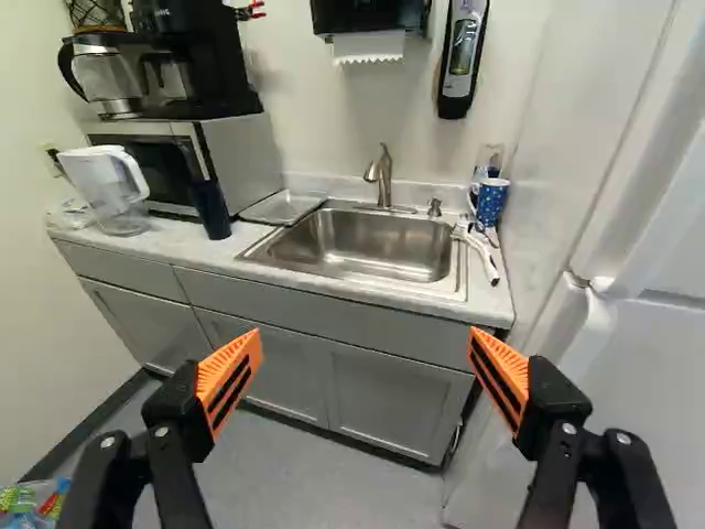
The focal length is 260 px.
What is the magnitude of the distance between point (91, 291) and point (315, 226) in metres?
0.938

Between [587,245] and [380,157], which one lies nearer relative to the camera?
[587,245]

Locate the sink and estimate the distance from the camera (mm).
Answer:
(369,246), 1029 mm

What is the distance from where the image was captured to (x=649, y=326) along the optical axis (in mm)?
310

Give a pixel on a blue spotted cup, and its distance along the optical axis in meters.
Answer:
(492,201), 0.823 meters

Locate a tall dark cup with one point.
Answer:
(210,211)

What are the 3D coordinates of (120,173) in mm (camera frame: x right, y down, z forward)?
(-704, -298, 752)

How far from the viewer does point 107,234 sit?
0.871 m

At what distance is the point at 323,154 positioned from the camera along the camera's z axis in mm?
1067

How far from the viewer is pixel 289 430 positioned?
110.4cm

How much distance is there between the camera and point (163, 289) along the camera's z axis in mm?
860

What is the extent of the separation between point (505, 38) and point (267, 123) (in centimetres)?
83.4

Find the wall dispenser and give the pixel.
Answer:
(462,56)

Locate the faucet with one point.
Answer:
(382, 177)

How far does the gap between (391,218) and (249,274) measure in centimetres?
51.8

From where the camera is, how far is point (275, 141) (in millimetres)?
1095

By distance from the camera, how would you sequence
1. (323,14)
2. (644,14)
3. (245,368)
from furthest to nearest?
(323,14), (644,14), (245,368)

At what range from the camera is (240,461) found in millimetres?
1007

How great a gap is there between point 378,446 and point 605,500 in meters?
1.129

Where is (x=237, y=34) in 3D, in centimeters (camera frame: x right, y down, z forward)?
(-40.8, -78.4, 83.8)

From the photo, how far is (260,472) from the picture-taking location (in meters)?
0.978

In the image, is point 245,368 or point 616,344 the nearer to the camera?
point 245,368

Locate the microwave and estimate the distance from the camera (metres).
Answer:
[237, 154], 0.903 metres
